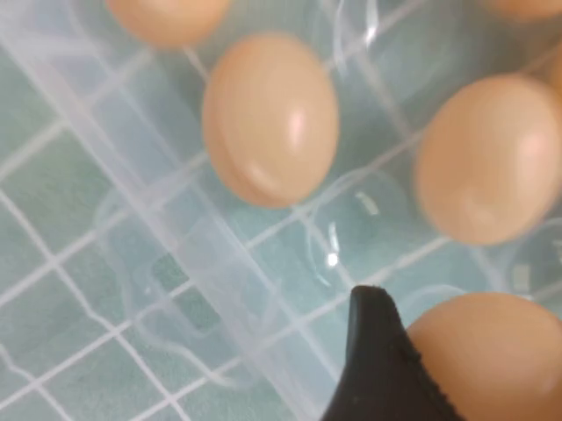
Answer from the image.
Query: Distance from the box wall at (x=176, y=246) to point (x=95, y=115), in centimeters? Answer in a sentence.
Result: The estimated distance from the box wall at (x=176, y=246) to point (x=95, y=115) is 5.6 centimetres.
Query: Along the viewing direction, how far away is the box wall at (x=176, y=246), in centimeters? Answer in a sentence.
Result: The box wall at (x=176, y=246) is at a depth of 20.4 centimetres.
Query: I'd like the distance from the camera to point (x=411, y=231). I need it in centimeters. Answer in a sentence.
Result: The depth of point (x=411, y=231) is 19.7 centimetres.
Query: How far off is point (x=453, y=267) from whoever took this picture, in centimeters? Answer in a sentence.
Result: Point (x=453, y=267) lies at roughly 19.9 centimetres from the camera.
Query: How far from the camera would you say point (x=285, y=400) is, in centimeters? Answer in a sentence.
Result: The estimated depth of point (x=285, y=400) from the camera is 21.7 centimetres.
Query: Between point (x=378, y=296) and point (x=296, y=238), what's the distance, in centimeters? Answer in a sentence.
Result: The distance of point (x=378, y=296) from point (x=296, y=238) is about 9.2 centimetres.
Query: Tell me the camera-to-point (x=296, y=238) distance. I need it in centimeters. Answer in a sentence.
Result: The estimated depth of point (x=296, y=238) from the camera is 20.1 centimetres.
